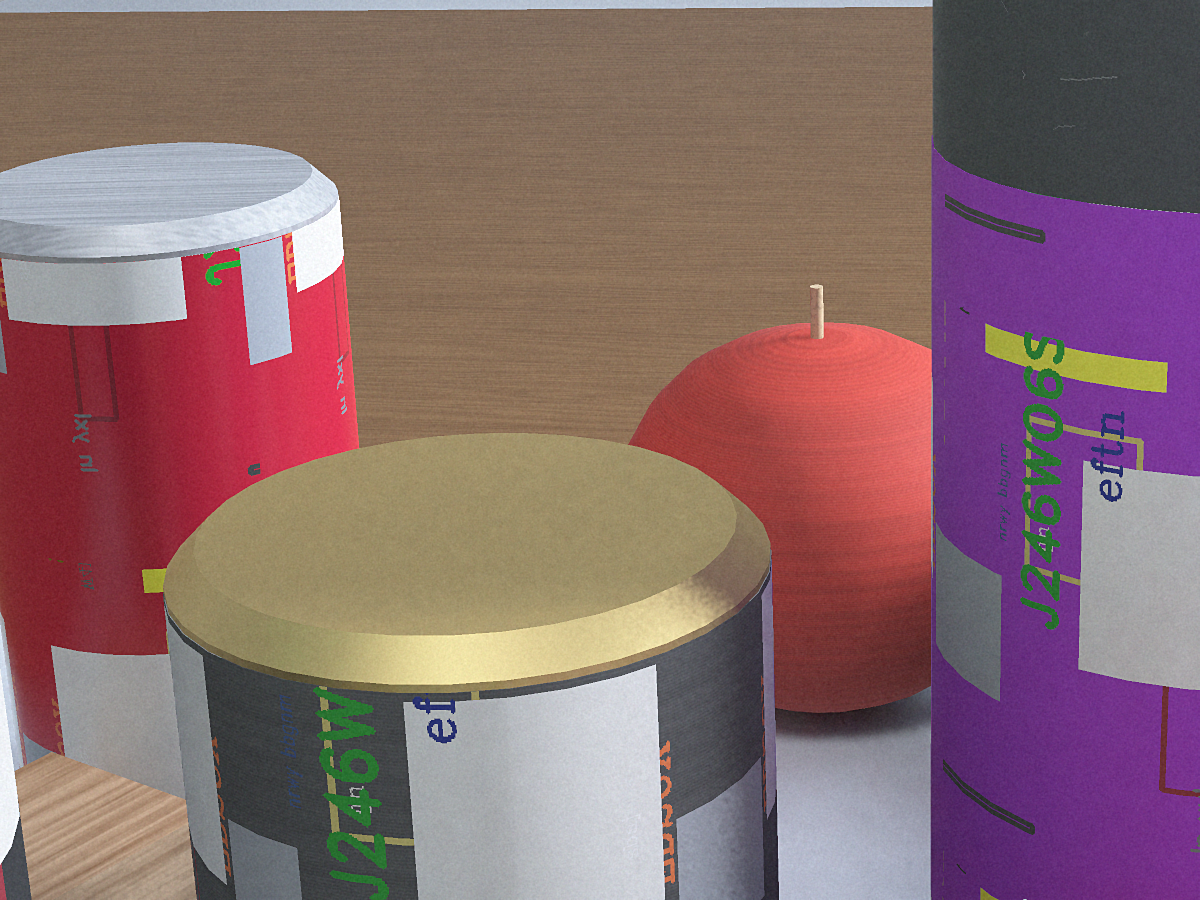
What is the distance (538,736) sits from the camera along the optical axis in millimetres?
279

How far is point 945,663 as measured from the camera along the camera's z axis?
0.327 m

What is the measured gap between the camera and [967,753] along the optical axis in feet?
1.064

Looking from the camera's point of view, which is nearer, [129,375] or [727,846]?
[727,846]

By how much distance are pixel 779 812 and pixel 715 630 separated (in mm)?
184

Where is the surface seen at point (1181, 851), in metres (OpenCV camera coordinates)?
(0.070, 0.048, 0.304)

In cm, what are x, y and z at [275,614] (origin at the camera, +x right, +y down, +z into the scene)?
(-3.7, 1.9, 28.6)

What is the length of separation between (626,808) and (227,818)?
4.8 centimetres

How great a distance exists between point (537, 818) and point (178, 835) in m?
0.136

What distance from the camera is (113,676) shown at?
42.8cm

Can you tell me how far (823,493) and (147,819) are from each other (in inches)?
5.40

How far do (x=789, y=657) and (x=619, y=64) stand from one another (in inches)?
150.66

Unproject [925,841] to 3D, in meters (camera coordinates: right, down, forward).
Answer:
(0.058, 0.070, 0.454)

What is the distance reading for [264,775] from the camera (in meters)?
0.288

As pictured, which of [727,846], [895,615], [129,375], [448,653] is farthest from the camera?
[895,615]

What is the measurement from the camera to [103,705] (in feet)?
1.414

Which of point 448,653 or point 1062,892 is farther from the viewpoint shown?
point 1062,892

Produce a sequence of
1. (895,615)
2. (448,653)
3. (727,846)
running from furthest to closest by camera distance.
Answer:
(895,615)
(727,846)
(448,653)

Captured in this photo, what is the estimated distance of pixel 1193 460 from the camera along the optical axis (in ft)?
0.943

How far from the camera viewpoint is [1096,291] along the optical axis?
28.7cm

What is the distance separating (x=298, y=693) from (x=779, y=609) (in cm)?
19.9

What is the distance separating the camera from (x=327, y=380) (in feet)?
1.412
